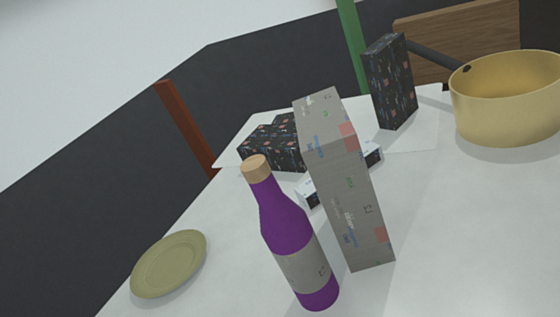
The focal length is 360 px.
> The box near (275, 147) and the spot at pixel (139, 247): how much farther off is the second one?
136.5 centimeters
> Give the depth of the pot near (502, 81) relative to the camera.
68.4 centimeters
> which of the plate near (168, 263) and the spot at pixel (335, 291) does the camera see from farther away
the plate near (168, 263)
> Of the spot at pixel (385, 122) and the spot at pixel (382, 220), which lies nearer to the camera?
the spot at pixel (382, 220)
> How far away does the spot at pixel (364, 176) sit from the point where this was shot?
42.0 centimeters
